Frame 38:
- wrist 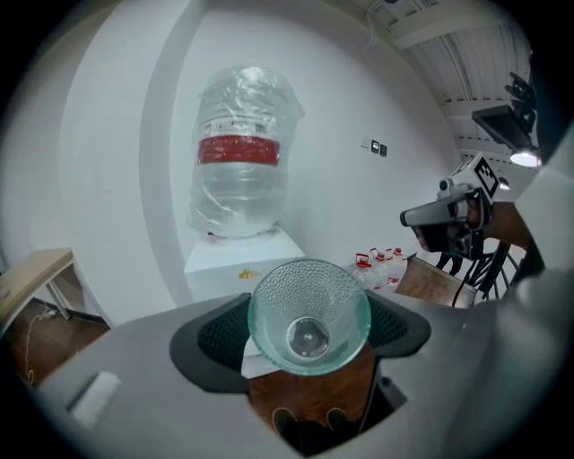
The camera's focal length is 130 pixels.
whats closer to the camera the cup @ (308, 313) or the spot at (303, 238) The cup @ (308, 313)
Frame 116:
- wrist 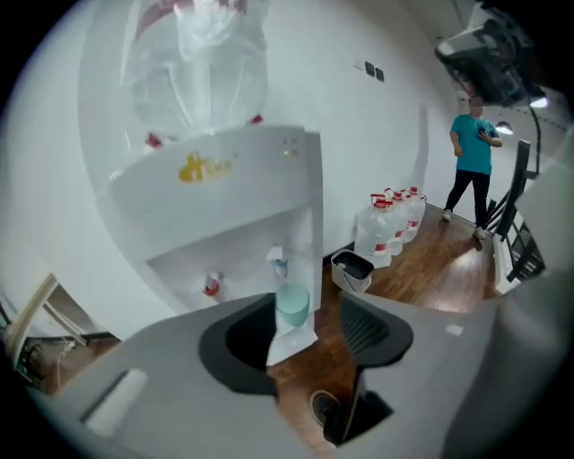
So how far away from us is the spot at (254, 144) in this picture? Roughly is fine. 0.13 metres
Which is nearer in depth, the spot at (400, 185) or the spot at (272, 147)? The spot at (272, 147)
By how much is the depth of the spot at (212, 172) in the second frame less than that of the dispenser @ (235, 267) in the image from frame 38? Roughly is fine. 0.16 metres
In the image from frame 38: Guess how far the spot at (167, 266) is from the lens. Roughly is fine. 0.41 metres
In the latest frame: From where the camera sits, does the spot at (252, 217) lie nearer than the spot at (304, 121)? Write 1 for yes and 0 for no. 1
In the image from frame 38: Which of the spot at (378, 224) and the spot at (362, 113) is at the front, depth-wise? The spot at (362, 113)
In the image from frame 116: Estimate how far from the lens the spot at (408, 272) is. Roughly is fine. 0.91 metres
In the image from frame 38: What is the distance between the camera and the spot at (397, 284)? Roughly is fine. 1.22 metres
